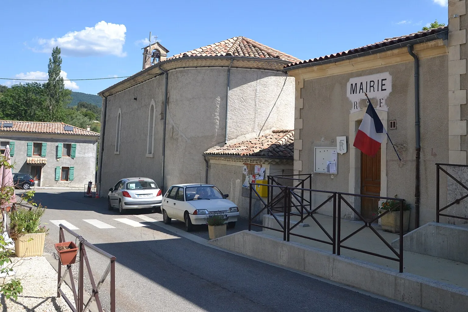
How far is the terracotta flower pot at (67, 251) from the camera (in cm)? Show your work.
Endpoints: (66, 241), (66, 265)
True size ≈ 29.4 cm
Apparent size = 265 − 241 = 24 px
Focal length ≈ 450 px
Distance from the camera = focal length × true size / apparent size = 450 × 29.4 / 24 = 551.2 cm
